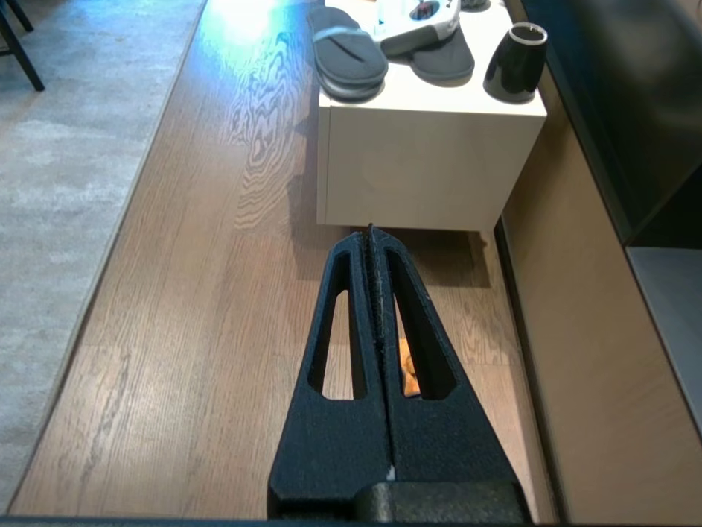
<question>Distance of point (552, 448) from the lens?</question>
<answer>85.0cm.</answer>
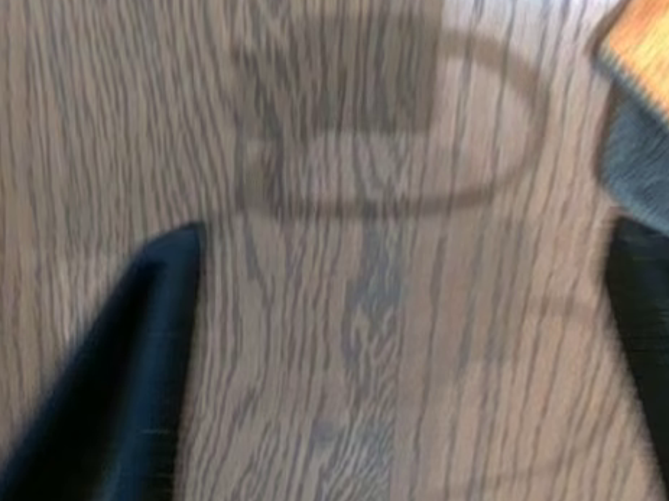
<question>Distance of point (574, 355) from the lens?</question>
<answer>34.4cm.</answer>
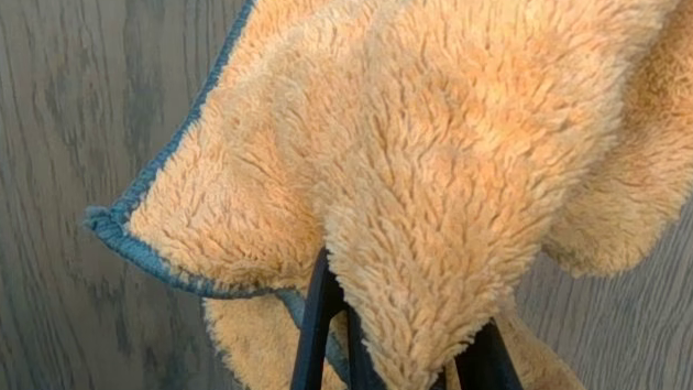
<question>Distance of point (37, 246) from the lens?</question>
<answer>45.8cm.</answer>
